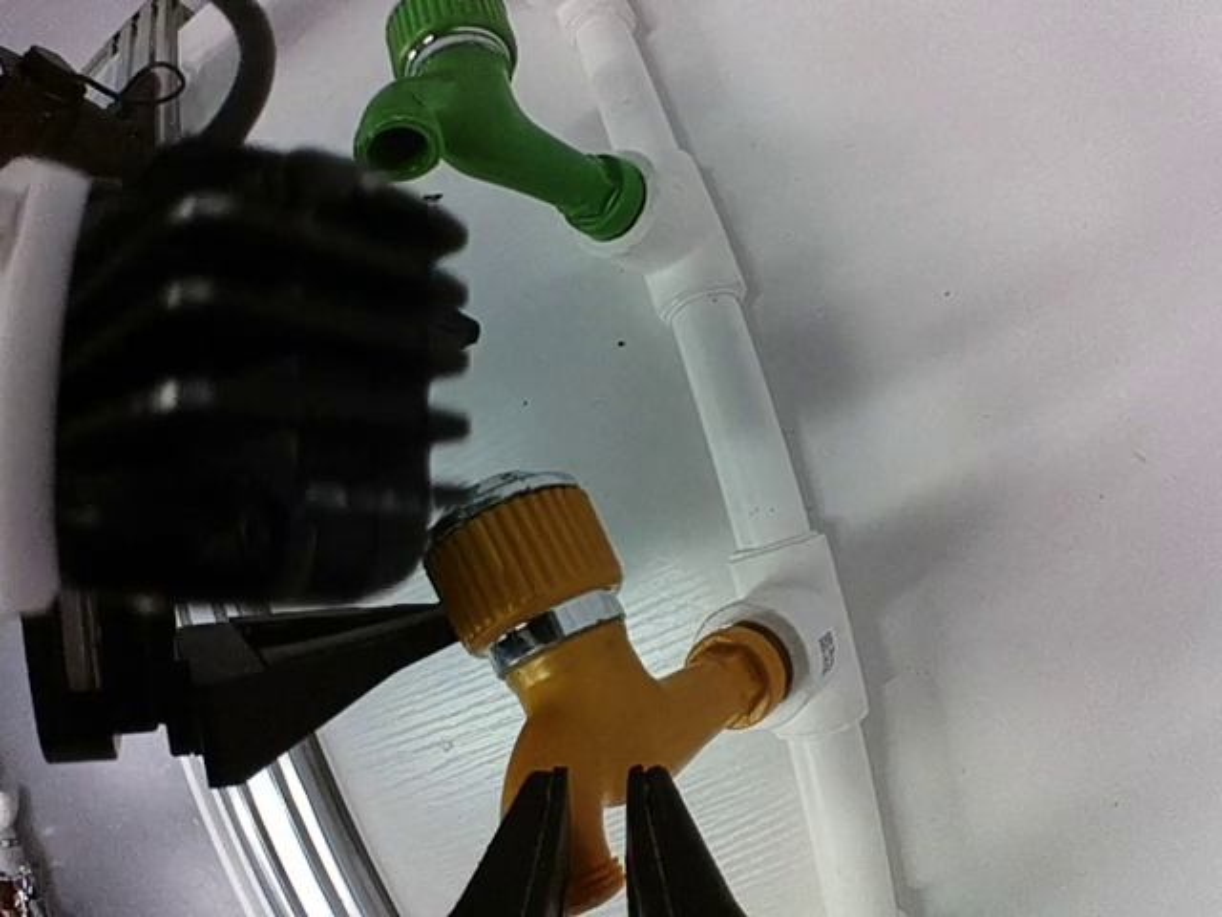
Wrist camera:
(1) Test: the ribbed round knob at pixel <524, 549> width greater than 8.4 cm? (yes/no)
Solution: no
